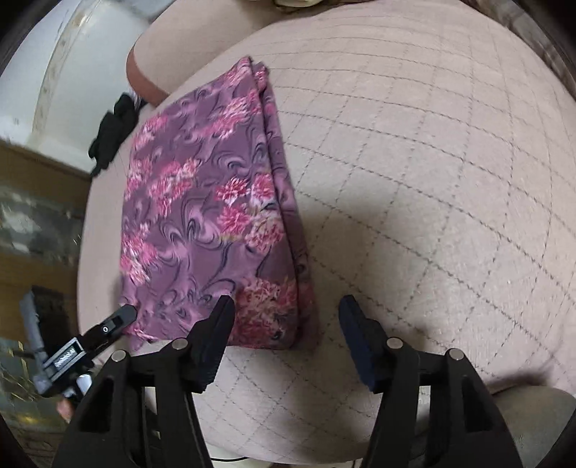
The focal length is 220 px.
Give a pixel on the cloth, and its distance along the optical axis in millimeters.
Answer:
[205, 202], 152 millimeters

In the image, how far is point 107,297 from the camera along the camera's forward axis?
0.300 m

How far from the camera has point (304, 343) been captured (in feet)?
0.404

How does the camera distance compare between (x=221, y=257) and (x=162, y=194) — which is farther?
(x=162, y=194)

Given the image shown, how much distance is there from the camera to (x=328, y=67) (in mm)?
168

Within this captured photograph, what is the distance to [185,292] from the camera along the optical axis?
0.473 ft

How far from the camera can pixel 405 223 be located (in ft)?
0.356

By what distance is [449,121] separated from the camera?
0.102 metres

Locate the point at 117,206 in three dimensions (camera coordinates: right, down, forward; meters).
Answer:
(-0.355, -0.072, 0.363)

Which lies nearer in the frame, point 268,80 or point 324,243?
point 324,243

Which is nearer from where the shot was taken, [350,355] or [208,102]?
[350,355]

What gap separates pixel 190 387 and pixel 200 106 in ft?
0.787

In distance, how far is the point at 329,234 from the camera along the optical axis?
130mm

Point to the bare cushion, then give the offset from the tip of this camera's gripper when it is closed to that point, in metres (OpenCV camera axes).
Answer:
[432,180], offset (0.084, -0.071, -0.025)

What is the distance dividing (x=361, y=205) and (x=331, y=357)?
0.091m

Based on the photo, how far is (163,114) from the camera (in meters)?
0.218

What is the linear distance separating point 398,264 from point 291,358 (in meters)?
0.085

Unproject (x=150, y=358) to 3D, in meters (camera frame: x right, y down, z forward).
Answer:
(-0.052, 0.045, 0.064)

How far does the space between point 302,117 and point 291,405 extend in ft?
0.722
